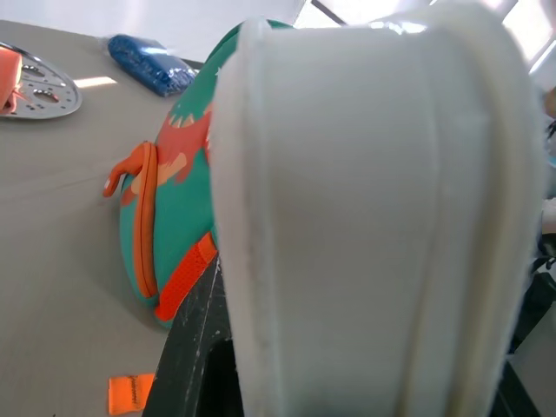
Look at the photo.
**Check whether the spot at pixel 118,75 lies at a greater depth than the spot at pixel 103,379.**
yes

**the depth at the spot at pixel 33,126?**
408 millimeters

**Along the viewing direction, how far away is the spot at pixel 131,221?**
302 millimeters

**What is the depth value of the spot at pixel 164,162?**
309 millimeters

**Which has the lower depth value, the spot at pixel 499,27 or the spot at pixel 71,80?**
the spot at pixel 499,27

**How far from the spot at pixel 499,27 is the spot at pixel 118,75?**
732 millimeters

